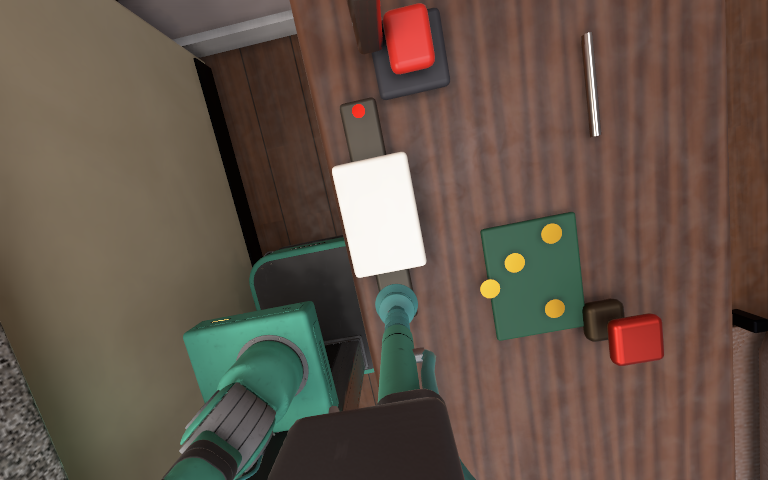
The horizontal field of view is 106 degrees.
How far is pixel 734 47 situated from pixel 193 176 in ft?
7.004

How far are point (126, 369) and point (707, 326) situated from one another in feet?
3.929

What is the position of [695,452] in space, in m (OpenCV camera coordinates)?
(0.634, 0.433, 0.595)

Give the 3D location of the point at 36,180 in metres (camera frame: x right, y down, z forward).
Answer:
(-0.662, -0.113, 0.556)

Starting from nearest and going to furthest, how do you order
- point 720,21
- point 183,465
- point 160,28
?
1. point 183,465
2. point 720,21
3. point 160,28

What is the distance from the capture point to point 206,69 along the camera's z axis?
3.933ft

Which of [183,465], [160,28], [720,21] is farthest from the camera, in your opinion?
[160,28]

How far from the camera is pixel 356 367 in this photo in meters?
0.994

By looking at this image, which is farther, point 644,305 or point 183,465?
point 644,305

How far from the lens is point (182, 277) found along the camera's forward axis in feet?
2.845

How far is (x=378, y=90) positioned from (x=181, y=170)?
792 mm

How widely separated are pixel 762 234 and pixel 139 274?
2.340m

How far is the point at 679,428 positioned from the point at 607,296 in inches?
12.85

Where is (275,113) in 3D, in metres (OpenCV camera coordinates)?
(-0.467, -0.545, 1.258)

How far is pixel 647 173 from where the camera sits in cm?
51.1

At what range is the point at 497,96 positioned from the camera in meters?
0.498

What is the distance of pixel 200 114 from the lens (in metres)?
1.114

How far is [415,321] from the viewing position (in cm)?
56.7

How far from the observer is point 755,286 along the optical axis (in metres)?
1.319

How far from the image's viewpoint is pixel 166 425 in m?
0.723

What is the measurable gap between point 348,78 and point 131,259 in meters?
0.682

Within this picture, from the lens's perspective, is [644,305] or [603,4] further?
[644,305]

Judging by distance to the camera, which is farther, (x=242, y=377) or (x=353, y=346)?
(x=353, y=346)
